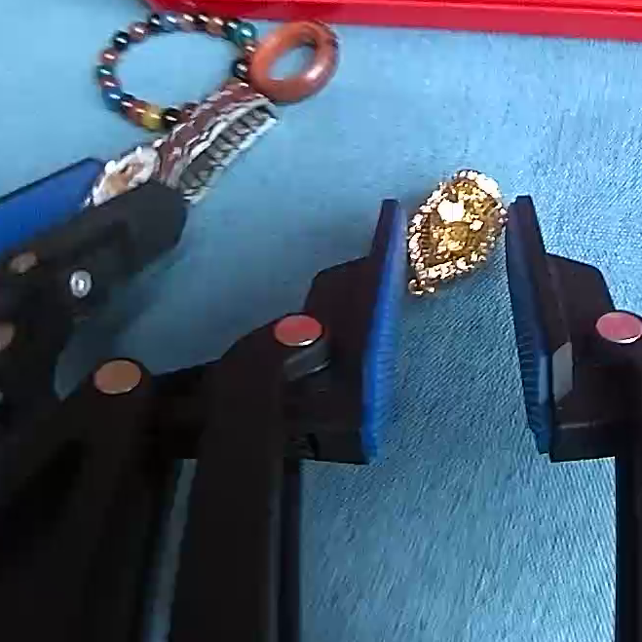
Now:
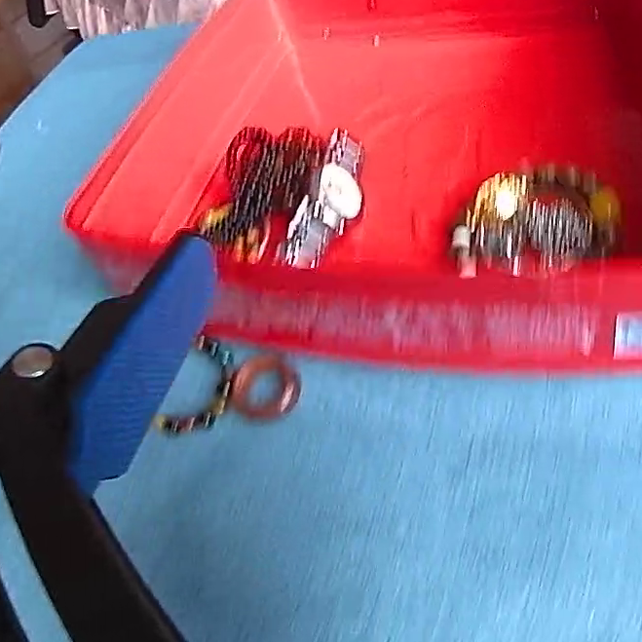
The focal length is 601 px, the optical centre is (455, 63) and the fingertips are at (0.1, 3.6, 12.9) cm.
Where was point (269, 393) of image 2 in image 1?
[298, 66]
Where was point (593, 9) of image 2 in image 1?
out of view
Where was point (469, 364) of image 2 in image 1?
[560, 23]
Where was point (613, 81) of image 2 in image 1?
out of view
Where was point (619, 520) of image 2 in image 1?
out of view
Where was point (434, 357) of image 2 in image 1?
[518, 6]
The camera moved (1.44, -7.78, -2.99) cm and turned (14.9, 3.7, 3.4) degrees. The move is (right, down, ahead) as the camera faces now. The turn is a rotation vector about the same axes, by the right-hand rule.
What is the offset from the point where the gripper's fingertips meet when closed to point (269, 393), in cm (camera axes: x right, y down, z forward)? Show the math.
In image 1: (298, 66)
Lens distortion: too large to triangulate
Depth ≈ 19.9 cm
Right of the camera ≈ -7.2 cm
Down from the camera ≈ 12.8 cm
Offset = (right, down, depth) - fingertips = (-7.2, 12.8, 19.9) - (0.1, 3.6, 12.9) = (-7.3, 9.2, 7.0) cm
Between the fingers? no
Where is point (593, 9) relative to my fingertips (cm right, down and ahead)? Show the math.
In image 1: out of view, so can't triangulate
Depth ≈ 35.4 cm
Right of the camera ≈ 8.3 cm
Down from the camera ≈ -3.3 cm
Offset = (right, down, depth) - fingertips = (8.3, -3.3, 35.4) - (0.1, 3.6, 12.9) = (8.2, -6.9, 22.5) cm
Between the fingers? no
